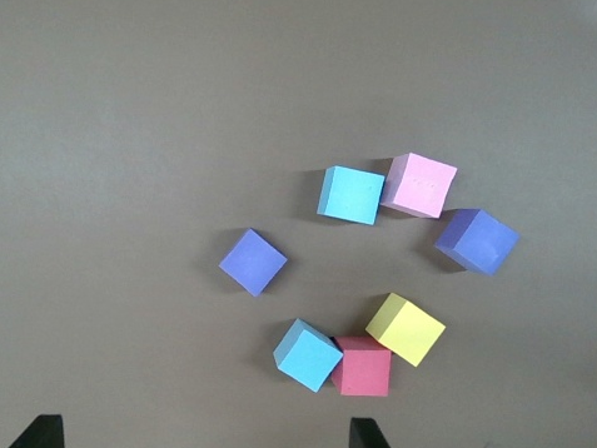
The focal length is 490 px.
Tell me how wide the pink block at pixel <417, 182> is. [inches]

2.9

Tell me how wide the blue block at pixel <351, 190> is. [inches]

2.6

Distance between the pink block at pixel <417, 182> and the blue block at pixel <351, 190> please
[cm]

8.0

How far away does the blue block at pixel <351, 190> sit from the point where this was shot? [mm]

581

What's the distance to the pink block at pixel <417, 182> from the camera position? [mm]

580

